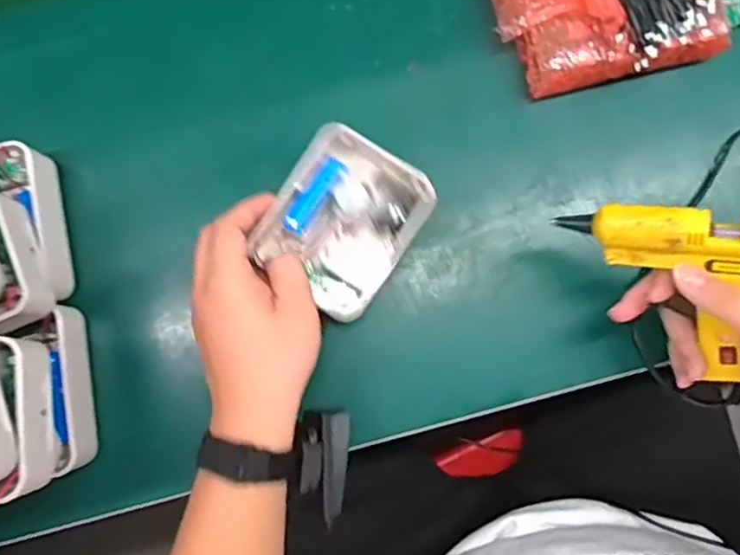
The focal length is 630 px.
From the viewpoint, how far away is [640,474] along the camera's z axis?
0.589 m

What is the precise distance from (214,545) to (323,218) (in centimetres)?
23.9

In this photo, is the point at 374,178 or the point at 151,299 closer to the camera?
the point at 374,178

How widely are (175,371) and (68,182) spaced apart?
0.189 meters

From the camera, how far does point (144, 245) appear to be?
555 millimetres

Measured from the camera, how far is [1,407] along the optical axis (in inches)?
14.96

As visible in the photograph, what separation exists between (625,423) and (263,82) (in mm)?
460

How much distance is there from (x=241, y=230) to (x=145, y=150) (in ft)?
0.574

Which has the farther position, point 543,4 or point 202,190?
point 202,190

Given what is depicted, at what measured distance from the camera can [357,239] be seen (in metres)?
0.508

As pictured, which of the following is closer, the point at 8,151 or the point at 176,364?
the point at 8,151

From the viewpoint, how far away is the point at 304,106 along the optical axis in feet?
1.840

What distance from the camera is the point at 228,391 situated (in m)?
0.418

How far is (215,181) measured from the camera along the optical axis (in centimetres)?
56.9

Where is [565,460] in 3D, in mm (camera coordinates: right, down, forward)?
(194, 180, 636)

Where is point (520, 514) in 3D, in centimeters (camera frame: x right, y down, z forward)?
(13.0, 20.4, 55.8)

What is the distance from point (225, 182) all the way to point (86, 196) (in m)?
0.117

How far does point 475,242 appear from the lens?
522mm

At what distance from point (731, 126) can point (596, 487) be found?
351 millimetres

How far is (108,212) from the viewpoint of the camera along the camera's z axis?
1.778 feet

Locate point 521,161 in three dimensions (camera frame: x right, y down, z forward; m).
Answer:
(0.129, -0.099, 0.531)
